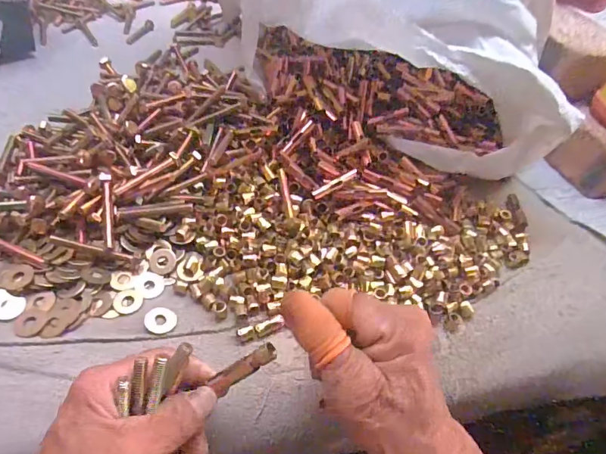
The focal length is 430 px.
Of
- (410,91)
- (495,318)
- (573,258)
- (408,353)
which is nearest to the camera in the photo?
(408,353)

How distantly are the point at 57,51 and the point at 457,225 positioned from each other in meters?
0.53

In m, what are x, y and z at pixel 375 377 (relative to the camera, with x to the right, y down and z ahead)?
(0.033, 0.071, 0.204)

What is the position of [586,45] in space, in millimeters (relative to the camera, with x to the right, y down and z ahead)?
(287, -185, 461)

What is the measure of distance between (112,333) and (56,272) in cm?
6.5

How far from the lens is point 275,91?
441 mm

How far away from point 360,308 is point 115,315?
0.600 ft

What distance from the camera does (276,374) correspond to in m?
0.29

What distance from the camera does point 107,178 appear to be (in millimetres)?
333

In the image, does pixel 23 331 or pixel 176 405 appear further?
pixel 23 331

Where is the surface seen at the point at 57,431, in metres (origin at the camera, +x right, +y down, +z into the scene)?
(-0.116, 0.096, 0.194)

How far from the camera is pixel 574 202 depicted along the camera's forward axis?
43.6 cm

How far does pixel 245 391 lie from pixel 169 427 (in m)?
0.08

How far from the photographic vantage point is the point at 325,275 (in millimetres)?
334

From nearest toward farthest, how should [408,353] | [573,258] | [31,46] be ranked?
[408,353] → [573,258] → [31,46]

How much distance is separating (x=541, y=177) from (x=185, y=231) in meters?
0.37

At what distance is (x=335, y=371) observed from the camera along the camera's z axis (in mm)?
207

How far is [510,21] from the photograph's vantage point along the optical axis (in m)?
0.39

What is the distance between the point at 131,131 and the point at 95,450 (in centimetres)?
28.3

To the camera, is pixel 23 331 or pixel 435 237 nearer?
pixel 23 331

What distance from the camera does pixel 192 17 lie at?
0.65 m

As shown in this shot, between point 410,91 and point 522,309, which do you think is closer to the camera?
point 522,309

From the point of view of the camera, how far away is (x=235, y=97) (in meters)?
0.41
